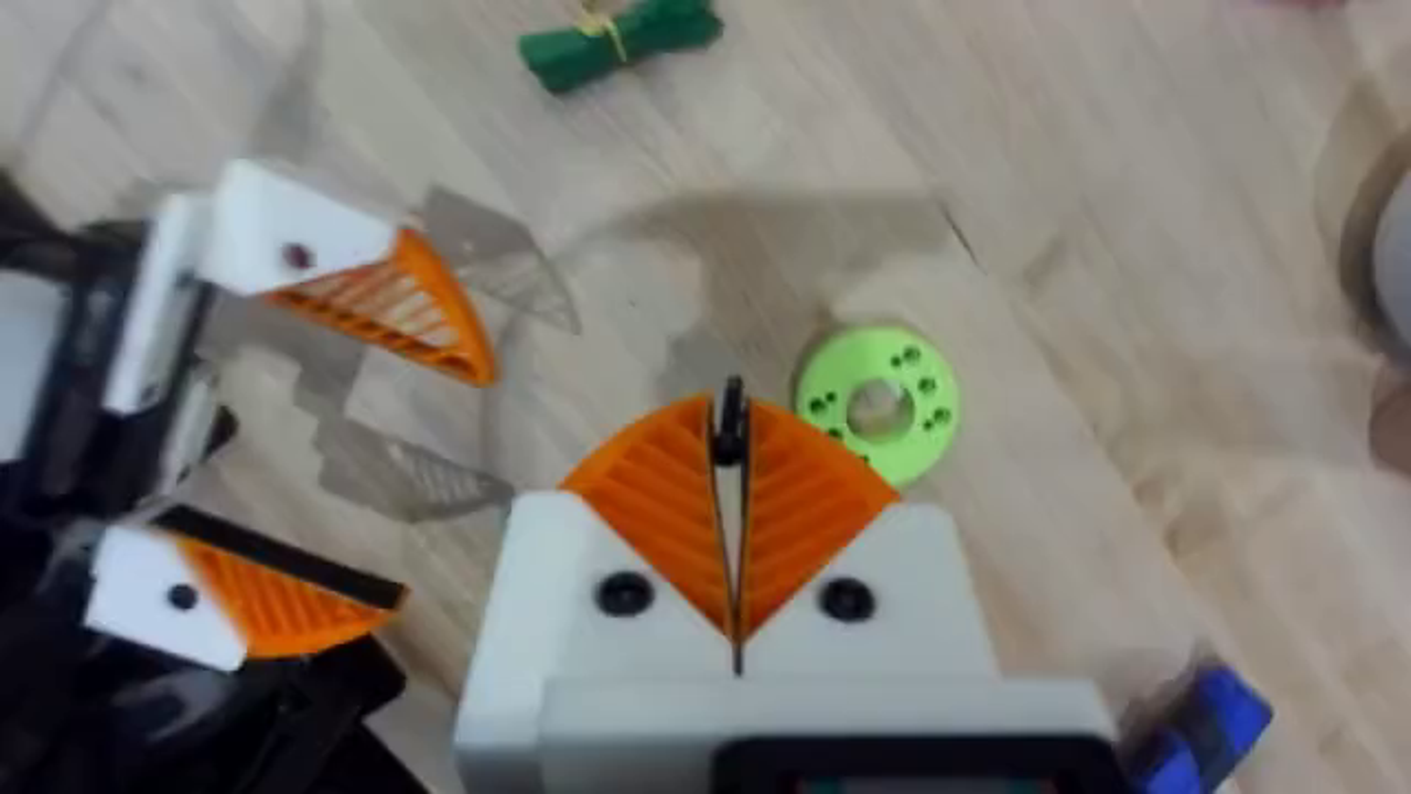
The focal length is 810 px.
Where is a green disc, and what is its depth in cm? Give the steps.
Pixel: (874, 356)
Endpoints: (820, 347), (949, 443)
Span in the image = √((949 - 820)² + (443 - 347)²) = 161 px
Physical span ≈ 9.0 cm
Depth = focal length · physical span / span in the image = 810 · 9.0 / 161 = 45.3 cm
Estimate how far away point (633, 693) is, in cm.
10.7
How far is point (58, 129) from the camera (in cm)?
40.7
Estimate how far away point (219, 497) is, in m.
0.452
